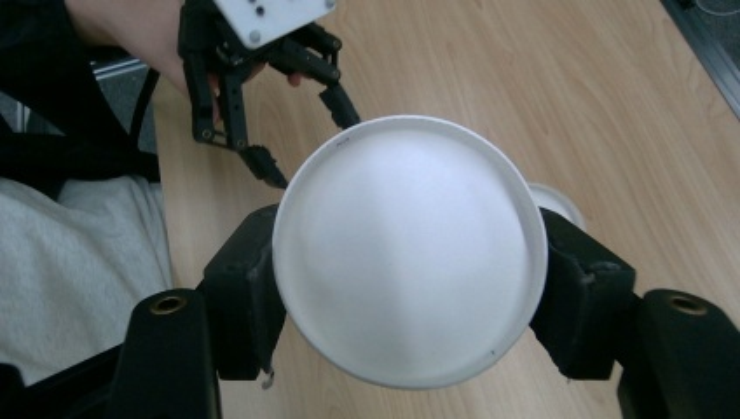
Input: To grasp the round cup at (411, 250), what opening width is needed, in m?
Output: ~0.054 metres
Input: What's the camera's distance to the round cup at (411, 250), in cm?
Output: ~7.8 centimetres
